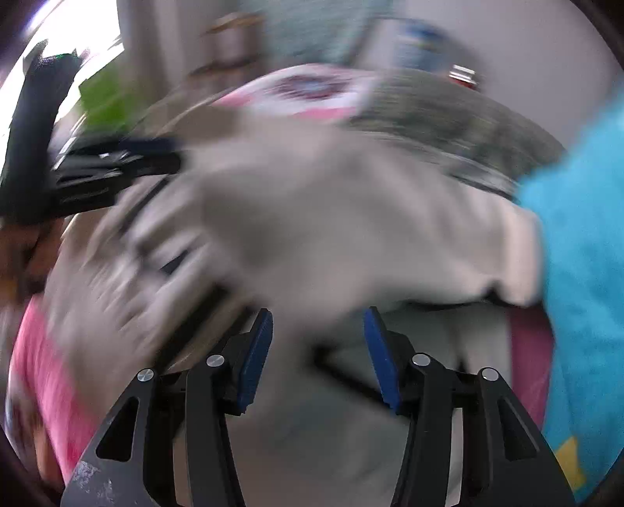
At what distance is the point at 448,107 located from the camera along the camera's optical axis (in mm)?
275

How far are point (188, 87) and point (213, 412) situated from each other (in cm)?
193.2

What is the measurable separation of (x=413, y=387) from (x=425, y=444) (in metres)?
0.025

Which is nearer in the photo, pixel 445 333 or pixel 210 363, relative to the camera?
pixel 210 363

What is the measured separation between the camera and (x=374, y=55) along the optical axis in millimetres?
1122

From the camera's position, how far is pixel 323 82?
397 millimetres

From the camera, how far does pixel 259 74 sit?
1384mm

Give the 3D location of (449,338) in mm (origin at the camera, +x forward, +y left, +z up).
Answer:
(157, -104, -64)

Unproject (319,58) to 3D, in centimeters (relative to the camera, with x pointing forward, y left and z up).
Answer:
(127.9, -3.3, 141.0)

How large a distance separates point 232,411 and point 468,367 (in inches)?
6.68

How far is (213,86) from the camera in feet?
4.047

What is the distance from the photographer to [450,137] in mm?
259

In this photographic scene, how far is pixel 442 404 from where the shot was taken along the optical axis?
0.049m

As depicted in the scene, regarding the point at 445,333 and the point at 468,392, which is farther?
the point at 445,333

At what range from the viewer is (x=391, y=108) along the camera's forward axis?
0.950 feet

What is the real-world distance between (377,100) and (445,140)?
0.123 m

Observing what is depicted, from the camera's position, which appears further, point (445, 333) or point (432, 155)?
point (432, 155)
